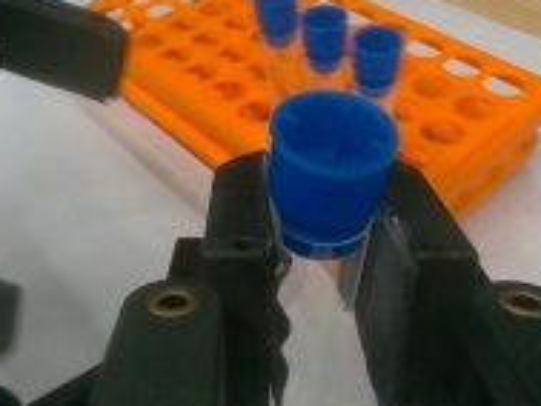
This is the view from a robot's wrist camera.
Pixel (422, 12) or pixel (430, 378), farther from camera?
pixel (422, 12)
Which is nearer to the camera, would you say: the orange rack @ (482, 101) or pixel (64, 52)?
pixel (64, 52)
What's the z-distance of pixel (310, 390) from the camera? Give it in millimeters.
99
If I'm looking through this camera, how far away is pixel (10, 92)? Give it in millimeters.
388
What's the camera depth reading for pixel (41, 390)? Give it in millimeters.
245
